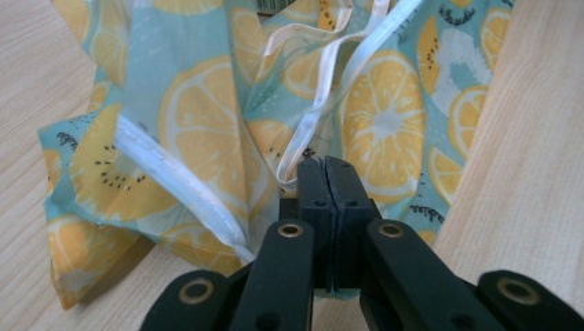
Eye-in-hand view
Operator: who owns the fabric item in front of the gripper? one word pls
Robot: Unknown
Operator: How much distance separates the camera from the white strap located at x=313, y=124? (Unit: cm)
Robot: 12.8
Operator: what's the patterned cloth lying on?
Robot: A light wood-grain surface
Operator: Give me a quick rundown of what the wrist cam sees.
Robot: A crumpled piece of fabric with a citrus print and pale straps or ties lies on a light wood-grain surface. Black gripper fingers reach in from the bottom of the frame, closed together at the fabric's near edge.
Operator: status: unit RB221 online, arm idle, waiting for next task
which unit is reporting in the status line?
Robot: RB221
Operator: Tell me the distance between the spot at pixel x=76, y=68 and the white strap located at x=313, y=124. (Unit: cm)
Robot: 16.1
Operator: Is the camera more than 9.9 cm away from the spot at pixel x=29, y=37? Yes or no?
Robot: Yes.
